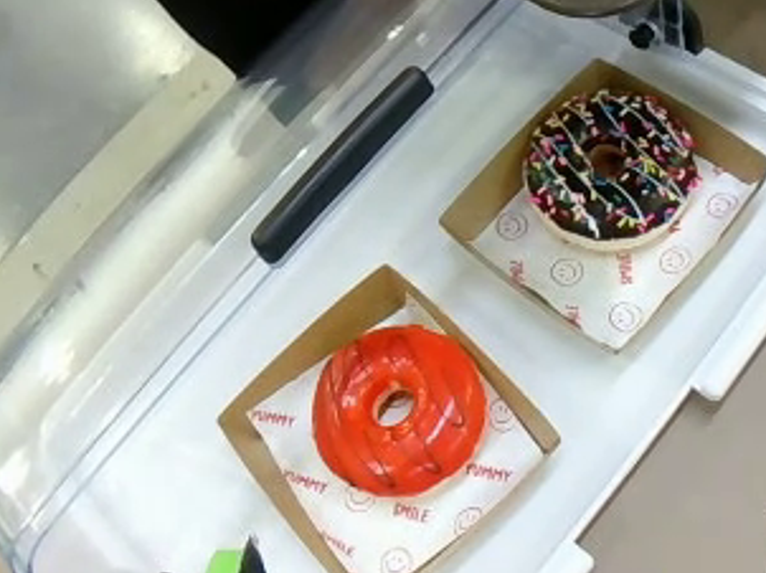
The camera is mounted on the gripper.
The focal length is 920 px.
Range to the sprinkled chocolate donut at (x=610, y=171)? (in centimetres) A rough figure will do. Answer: Approx. 50 centimeters.
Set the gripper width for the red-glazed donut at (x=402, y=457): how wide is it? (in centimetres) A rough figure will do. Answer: Approx. 9 centimeters.
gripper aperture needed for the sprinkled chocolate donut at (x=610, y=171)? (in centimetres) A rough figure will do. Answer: Approx. 9 centimeters.
